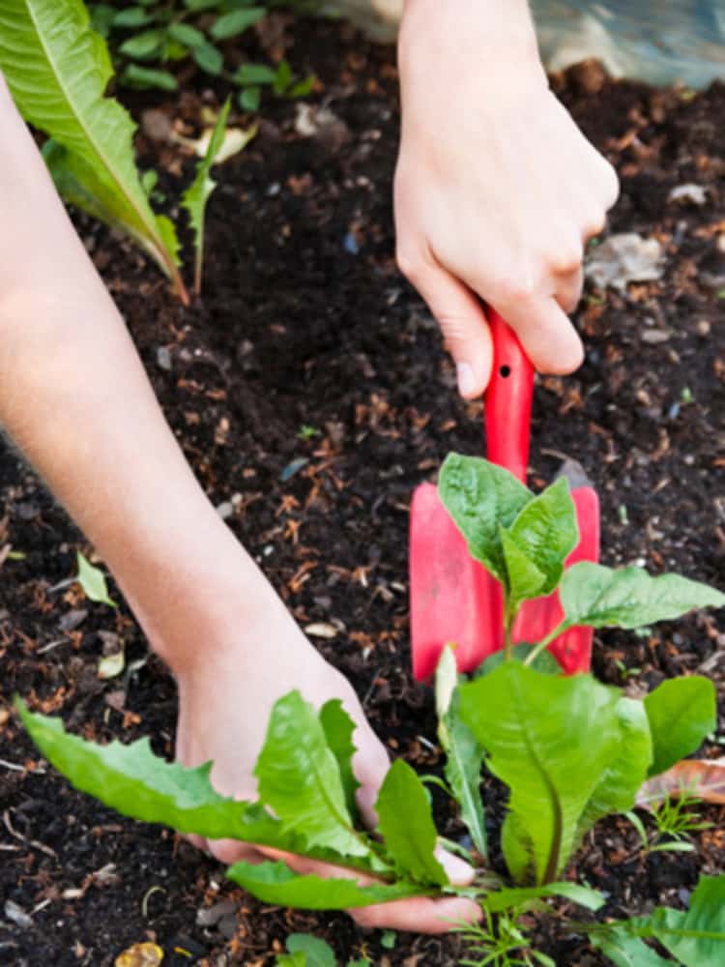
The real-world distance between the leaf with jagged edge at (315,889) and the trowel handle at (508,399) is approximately 11.1 inches.
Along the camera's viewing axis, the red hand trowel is 33.7 inches out.
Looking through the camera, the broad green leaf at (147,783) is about 25.6 inches away.
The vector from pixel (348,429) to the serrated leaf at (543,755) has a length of 14.0 inches.
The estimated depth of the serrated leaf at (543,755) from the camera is 25.6 inches.
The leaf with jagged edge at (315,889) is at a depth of 25.1 inches.
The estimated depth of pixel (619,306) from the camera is 40.2 inches.
